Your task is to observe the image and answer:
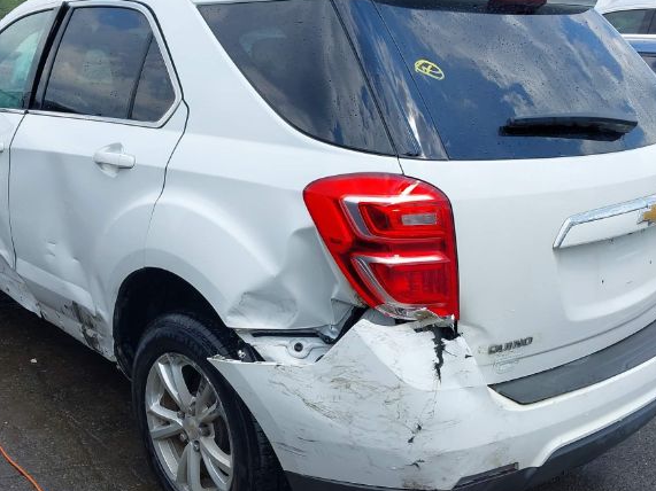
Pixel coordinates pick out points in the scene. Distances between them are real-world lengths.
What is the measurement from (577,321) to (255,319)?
931 mm

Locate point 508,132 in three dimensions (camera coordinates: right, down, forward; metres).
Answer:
(0.51, -0.32, 2.32)

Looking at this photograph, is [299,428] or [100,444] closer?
[299,428]

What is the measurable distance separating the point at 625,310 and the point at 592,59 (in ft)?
2.77

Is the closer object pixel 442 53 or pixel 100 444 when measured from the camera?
pixel 442 53

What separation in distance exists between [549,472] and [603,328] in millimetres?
471

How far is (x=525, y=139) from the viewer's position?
2346 millimetres

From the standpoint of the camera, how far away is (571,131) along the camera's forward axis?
2.46m

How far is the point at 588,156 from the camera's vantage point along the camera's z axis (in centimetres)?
243

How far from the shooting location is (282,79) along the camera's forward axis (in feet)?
7.94

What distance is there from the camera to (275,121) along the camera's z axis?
237cm

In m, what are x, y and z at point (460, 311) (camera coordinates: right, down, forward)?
(0.34, 0.17, 2.15)

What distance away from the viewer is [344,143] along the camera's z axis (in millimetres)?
2223

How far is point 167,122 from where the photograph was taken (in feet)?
8.95

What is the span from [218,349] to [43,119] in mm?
1535

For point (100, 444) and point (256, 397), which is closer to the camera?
point (256, 397)

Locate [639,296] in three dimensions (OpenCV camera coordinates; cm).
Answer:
(99, 16, 265)

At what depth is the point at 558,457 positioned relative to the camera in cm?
232

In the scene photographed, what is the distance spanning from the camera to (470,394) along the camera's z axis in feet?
6.98

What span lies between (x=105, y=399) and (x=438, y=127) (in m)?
2.31

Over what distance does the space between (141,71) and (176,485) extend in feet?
4.86
